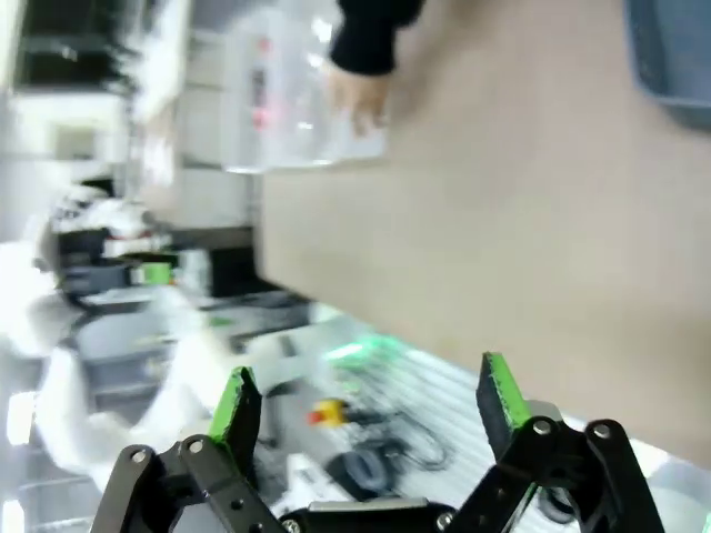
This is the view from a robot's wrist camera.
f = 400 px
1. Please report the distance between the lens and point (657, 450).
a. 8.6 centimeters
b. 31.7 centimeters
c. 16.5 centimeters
b
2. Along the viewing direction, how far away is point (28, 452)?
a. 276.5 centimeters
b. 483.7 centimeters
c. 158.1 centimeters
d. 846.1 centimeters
a
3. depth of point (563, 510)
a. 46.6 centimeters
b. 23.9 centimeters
a
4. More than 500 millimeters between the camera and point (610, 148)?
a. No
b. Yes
a
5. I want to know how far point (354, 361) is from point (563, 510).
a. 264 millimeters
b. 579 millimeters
b
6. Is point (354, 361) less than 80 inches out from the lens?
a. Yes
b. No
a
